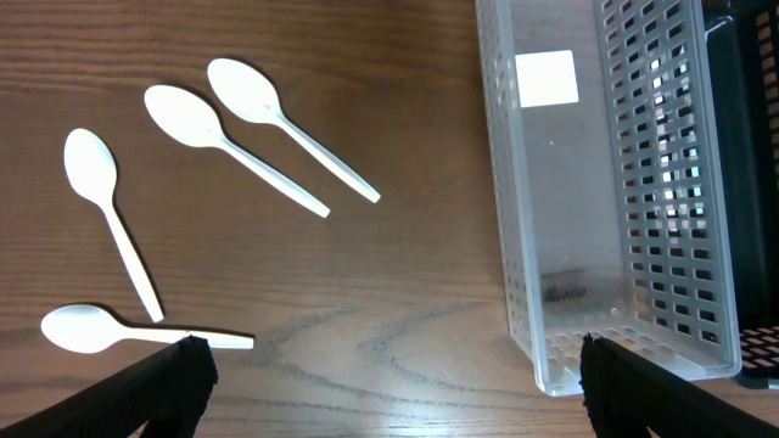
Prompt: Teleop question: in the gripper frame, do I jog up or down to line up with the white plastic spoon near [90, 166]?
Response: down

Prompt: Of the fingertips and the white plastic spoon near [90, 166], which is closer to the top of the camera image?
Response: the white plastic spoon near [90, 166]

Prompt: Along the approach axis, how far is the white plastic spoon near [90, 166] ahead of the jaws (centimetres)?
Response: 23.0

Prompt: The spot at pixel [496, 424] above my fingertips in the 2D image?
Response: nope

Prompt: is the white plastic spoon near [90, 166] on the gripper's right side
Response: nope

